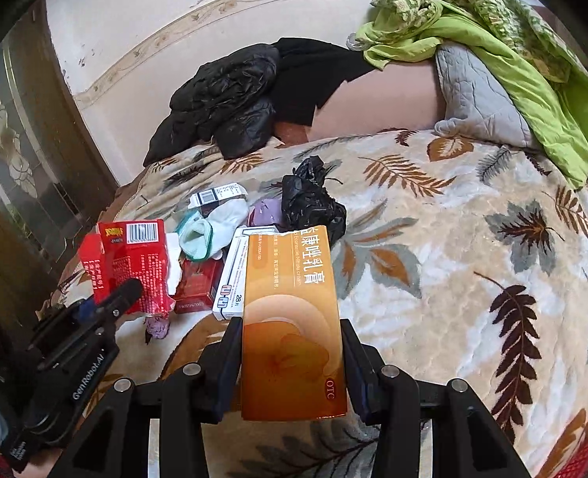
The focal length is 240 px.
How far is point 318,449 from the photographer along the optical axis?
0.387 feet

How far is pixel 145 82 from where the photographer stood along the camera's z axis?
725 mm

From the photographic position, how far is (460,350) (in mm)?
143

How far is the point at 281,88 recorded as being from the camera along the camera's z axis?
1.844 ft

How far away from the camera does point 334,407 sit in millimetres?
82

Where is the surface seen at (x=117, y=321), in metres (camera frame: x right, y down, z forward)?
(-0.126, 0.055, 0.130)

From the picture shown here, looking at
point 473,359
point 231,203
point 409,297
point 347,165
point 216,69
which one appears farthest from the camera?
point 216,69

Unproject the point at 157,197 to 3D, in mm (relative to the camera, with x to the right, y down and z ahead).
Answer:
(-333, -109, 519)

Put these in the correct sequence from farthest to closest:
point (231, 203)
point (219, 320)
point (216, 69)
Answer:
1. point (216, 69)
2. point (231, 203)
3. point (219, 320)

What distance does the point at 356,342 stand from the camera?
95mm

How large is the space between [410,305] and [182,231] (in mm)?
269

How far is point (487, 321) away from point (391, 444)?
0.184 metres

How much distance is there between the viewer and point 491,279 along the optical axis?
0.592ft

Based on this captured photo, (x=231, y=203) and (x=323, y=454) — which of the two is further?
(x=231, y=203)

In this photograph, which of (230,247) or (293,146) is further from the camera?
(293,146)

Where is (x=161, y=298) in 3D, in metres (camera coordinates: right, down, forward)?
(-0.117, 0.051, 0.186)

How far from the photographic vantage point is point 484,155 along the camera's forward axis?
360 mm

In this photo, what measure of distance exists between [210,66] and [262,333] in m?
0.831

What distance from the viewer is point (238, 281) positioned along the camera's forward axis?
9.40 inches

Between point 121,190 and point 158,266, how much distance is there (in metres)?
0.682

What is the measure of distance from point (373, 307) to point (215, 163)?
52.6cm

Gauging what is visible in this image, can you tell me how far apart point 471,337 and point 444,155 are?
37.2 centimetres

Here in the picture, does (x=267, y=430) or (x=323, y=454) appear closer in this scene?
(x=323, y=454)
